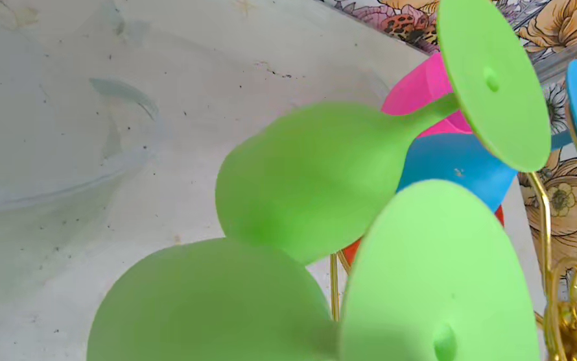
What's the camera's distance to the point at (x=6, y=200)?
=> 0.345 m.
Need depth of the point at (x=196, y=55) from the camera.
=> 0.461 m.
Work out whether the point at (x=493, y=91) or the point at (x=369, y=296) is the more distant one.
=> The point at (x=493, y=91).
